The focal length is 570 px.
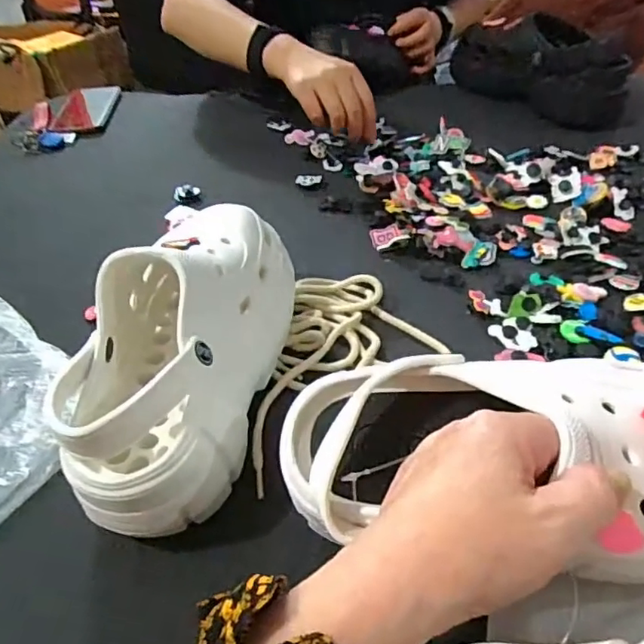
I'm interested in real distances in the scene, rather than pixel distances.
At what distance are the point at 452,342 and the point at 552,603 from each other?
7.95 inches

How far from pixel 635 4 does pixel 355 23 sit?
0.825 m

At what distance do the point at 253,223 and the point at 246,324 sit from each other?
0.281 ft

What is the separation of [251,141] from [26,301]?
363 mm

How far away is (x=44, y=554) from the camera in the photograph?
0.387 m

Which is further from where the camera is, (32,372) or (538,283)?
(538,283)

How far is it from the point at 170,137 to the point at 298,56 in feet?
0.684

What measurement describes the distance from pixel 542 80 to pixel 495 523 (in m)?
0.709

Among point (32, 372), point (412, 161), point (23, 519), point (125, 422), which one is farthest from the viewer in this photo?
point (412, 161)

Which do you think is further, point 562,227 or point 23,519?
point 562,227

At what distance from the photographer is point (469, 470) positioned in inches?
8.26

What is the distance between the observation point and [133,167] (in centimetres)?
71.3

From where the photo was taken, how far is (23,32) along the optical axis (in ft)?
7.057

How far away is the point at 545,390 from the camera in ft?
0.916

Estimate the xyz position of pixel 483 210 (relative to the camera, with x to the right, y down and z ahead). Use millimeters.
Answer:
(164, -114, 580)

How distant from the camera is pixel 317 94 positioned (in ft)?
2.097

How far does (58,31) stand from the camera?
224.2cm

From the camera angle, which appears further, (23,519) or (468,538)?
(23,519)

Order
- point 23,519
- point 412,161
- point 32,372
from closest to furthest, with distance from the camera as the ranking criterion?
point 23,519
point 32,372
point 412,161

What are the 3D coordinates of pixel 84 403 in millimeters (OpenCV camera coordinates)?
(-136, 47, 325)

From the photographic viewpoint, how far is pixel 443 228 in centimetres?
53.2

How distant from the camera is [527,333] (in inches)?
17.18

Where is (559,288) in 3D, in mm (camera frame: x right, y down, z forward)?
(197, -28, 472)
